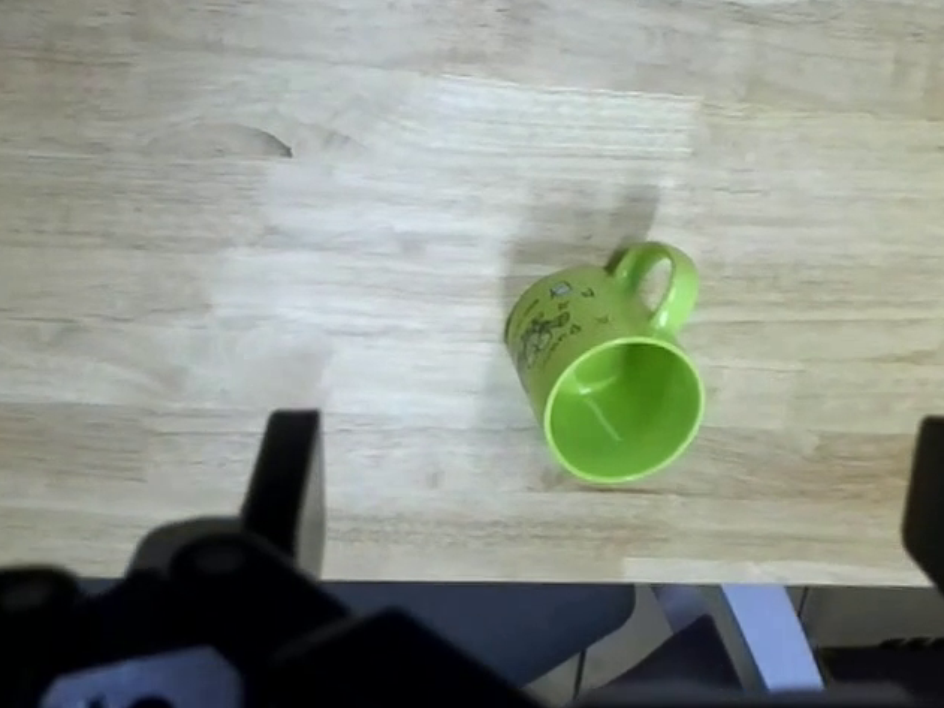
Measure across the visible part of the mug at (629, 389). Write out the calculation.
True size ≈ 11.8 cm
Opposite edges: (586, 266), (658, 469)
Apparent size = √((658 - 586)² + (469 - 266)²) = 215 px
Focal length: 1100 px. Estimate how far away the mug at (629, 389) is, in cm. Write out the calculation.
Distance from the camera = focal length · true size / apparent size = 1100 · 11.8 / 215 = 60.4 cm
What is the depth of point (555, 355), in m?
0.562
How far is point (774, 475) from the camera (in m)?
0.713
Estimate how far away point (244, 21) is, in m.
0.548
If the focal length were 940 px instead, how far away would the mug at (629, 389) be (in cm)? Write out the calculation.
Distance from the camera = focal length · true size / apparent size = 940 · 11.8 / 215 = 51.6 cm
